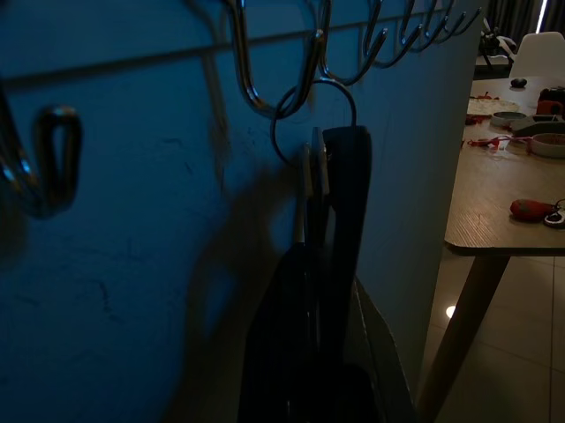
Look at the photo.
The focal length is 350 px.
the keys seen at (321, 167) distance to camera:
9 centimeters.
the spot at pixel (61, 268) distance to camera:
6 centimeters.
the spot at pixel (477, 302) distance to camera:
62 centimeters.
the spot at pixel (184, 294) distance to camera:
8 centimeters.
